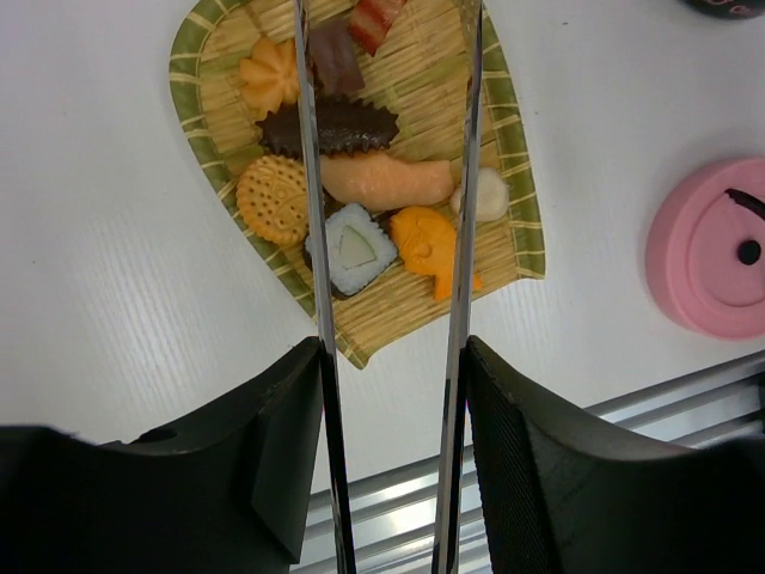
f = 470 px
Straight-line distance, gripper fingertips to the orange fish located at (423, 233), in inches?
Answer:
The separation between the fingertips and the orange fish located at (423, 233) measures 5 inches.
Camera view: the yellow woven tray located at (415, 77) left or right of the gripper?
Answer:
Horizontally, the yellow woven tray is offset from the gripper to the right.
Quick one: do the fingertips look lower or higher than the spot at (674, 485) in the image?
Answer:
In the image, the fingertips appear higher than the spot at (674, 485).
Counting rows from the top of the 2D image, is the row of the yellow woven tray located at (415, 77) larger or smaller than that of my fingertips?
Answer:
The row number is smaller for the yellow woven tray located at (415, 77).
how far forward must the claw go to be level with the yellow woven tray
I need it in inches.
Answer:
Counting only the direction the gripper points, the yellow woven tray is ahead of the jaw tips by 7 inches.
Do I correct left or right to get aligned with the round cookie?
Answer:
Measured against the claw, the round cookie lies left.
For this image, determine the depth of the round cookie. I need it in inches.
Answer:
The round cookie sits 10 inches from the camera.
